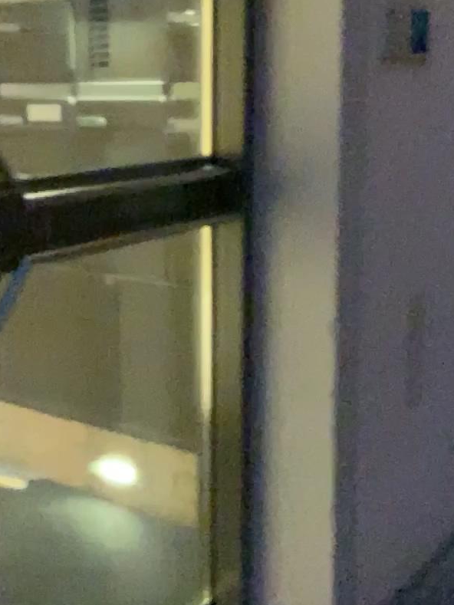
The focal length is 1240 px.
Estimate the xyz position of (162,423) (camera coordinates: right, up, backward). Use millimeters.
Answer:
(-160, -297, -3040)

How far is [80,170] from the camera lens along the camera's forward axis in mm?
2362

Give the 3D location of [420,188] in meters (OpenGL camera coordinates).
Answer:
(0.49, 0.29, -3.16)

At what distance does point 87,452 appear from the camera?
4012 millimetres

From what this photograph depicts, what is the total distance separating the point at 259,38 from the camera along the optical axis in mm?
2729

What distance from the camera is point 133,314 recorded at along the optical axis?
3.03 meters

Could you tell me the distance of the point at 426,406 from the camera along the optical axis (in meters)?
3.36

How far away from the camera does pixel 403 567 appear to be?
3357 millimetres

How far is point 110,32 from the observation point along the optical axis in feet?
11.9

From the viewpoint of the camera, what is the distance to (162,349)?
3.00 metres

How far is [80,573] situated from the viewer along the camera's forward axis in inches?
132
